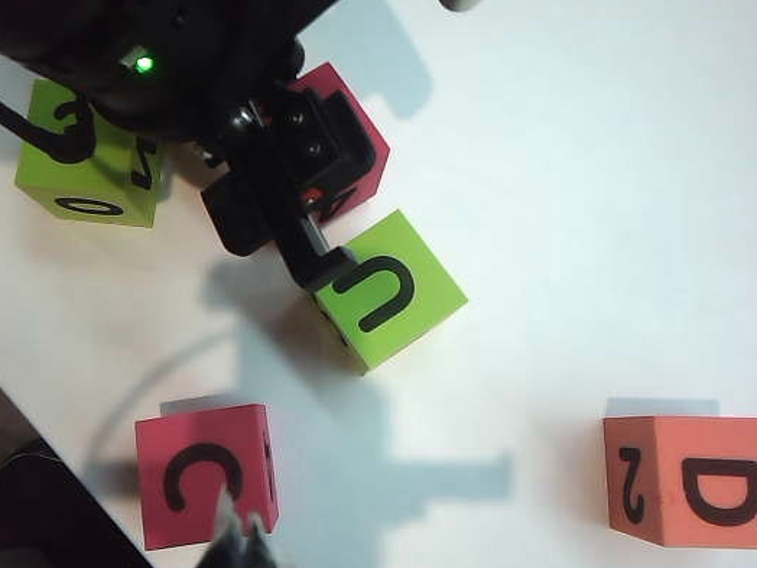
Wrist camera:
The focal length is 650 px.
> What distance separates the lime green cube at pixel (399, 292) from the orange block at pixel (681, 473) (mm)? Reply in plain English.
Roughly 131 mm in a straight line.
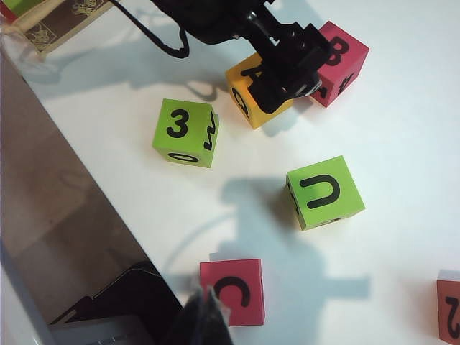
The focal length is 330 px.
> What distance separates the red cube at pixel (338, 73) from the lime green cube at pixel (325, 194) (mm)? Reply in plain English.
Roughly 117 mm in a straight line.
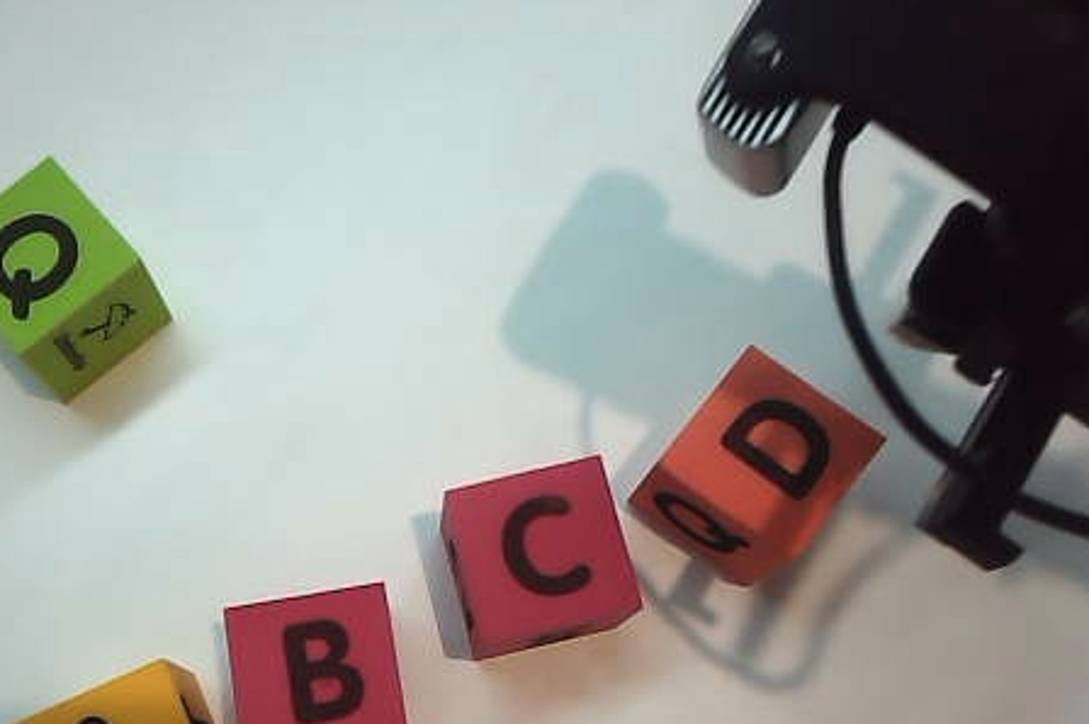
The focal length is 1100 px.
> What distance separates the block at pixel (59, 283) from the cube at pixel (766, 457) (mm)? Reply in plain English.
Roughly 234 mm in a straight line.
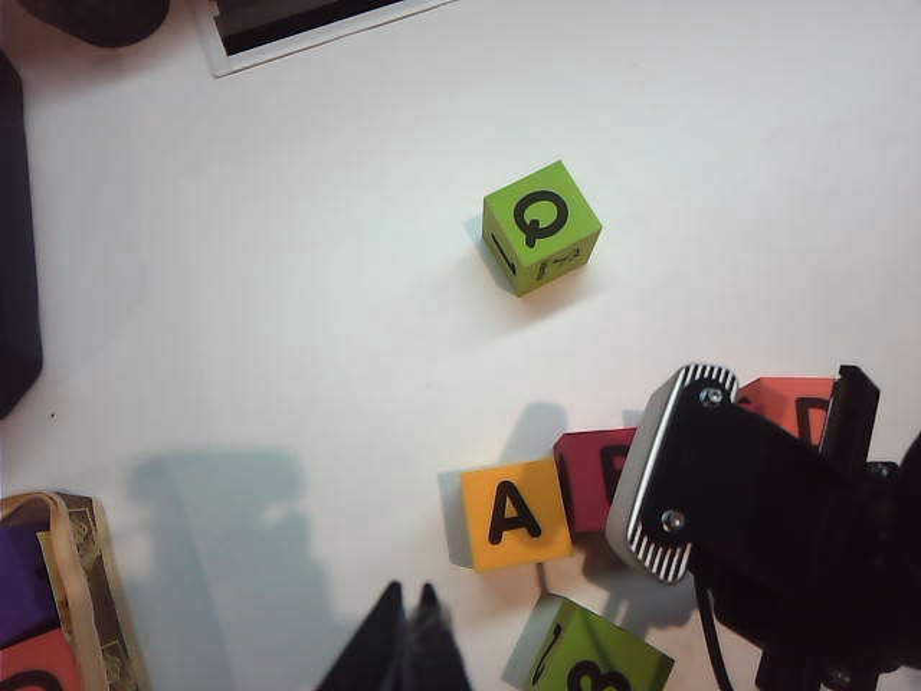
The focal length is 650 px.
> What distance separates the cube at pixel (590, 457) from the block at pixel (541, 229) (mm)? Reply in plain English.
Roughly 131 mm in a straight line.
